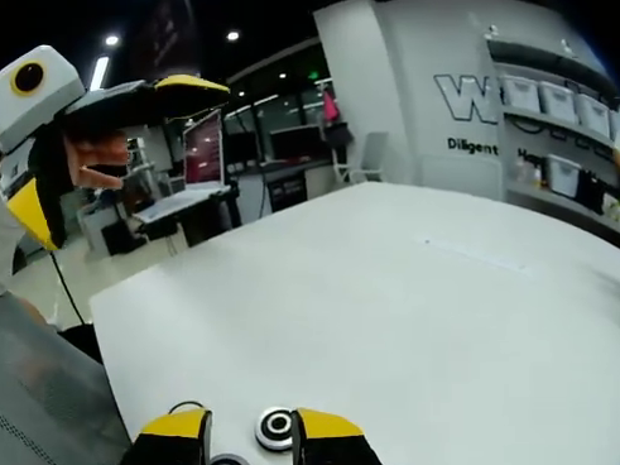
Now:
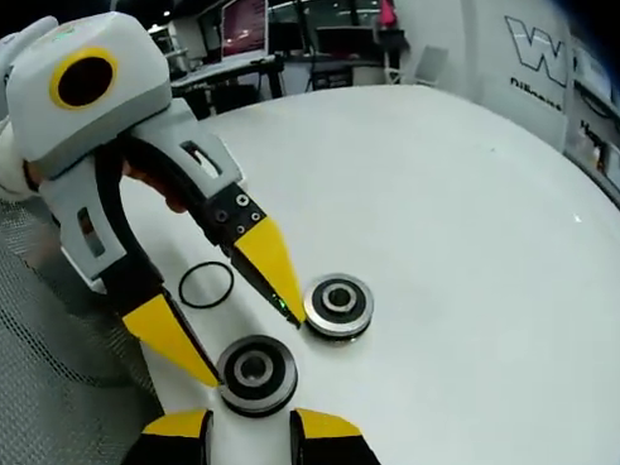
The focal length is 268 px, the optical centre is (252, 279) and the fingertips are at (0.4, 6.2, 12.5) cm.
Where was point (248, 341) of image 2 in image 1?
[219, 458]
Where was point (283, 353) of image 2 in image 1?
out of view
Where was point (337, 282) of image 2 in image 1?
[279, 412]
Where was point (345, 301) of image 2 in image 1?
[282, 426]
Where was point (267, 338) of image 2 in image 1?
[232, 455]
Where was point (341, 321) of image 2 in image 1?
[284, 439]
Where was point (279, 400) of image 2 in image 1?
out of view
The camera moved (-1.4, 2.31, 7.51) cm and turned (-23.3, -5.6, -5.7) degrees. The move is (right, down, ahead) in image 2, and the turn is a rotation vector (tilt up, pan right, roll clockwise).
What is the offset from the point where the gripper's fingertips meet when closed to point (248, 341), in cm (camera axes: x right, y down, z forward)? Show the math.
Match in image 1: (219, 458)
Lens distortion: too large to triangulate
Depth ~ 13.9 cm
Right of the camera = (x - centre x) * depth / focal length = (248 - 252) * 13.9 / 268 = -0.2 cm
Down from the camera = (y - centre y) * depth / focal length = (341 - 279) * 13.9 / 268 = 3.2 cm
From the fingertips = (right, down, depth) - fingertips = (-0.2, 3.2, 13.9) - (0.4, 6.2, 12.5) = (-0.6, -3.0, 1.4) cm
Would the fingertips close on that exact spot? no
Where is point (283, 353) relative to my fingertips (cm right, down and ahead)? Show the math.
Match in image 1: out of view, so can't triangulate
Depth ~ 13.3 cm
Right of the camera = (x - centre x) * depth / focal length = (283 - 252) * 13.3 / 268 = 1.5 cm
Down from the camera = (y - centre y) * depth / focal length = (353 - 279) * 13.3 / 268 = 3.7 cm
From the fingertips = (right, down, depth) - fingertips = (1.5, 3.7, 13.3) - (0.4, 6.2, 12.5) = (1.1, -2.5, 0.8) cm
Would the fingertips close on that exact spot? no
